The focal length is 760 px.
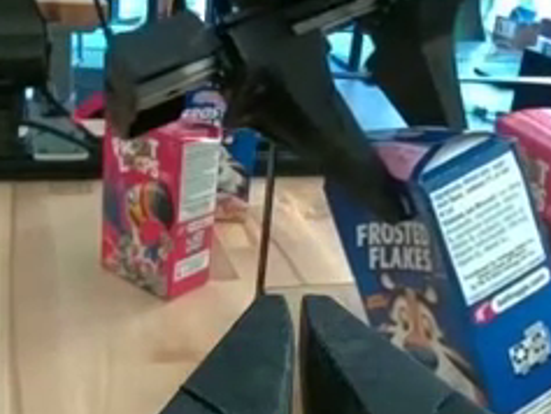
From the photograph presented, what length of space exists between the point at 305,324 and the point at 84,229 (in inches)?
21.54

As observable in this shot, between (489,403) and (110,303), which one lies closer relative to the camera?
(489,403)

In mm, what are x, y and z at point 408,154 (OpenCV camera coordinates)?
(46, -18, 265)

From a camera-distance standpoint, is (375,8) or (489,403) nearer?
(489,403)

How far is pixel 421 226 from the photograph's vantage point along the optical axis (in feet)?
0.850

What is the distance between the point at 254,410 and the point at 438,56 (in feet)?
0.807

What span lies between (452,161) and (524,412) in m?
0.094

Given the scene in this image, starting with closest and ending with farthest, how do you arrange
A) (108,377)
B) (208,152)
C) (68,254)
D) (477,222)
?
1. (477,222)
2. (108,377)
3. (208,152)
4. (68,254)

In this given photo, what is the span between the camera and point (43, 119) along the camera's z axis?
0.757 meters

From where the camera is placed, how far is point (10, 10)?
62.1 centimetres

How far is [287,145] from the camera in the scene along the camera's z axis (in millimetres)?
293

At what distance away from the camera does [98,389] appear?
1.404 ft

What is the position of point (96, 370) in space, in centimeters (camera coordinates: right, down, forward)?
(-10.7, 9.7, 44.4)

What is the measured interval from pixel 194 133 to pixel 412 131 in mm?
243

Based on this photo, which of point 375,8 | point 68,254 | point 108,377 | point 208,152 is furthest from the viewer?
point 68,254

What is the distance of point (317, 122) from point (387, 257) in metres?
0.059

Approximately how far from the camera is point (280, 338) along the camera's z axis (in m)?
0.089

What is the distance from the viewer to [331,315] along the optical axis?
0.316 feet

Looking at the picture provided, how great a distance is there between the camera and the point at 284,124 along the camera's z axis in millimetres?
283

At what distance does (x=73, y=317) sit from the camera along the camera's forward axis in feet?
1.620

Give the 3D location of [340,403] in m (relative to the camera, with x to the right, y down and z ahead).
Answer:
(0.007, 0.021, 0.080)

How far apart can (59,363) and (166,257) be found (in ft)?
0.349
